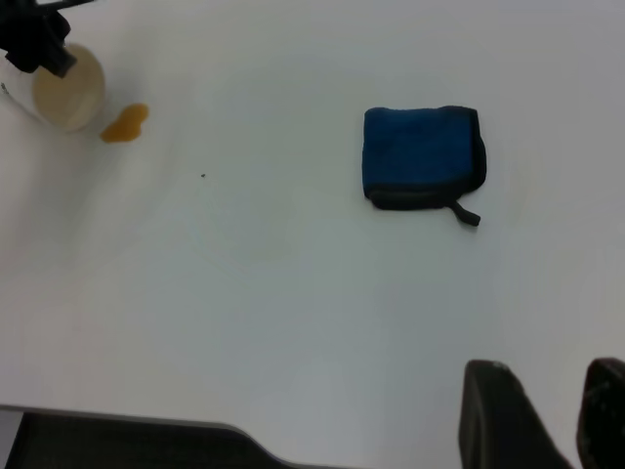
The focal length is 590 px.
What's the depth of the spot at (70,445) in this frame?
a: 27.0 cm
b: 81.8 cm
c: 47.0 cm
c
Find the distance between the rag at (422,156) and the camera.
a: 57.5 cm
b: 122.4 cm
a
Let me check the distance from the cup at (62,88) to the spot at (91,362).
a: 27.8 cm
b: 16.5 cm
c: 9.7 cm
a
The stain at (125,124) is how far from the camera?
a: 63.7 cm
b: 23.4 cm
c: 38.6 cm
a
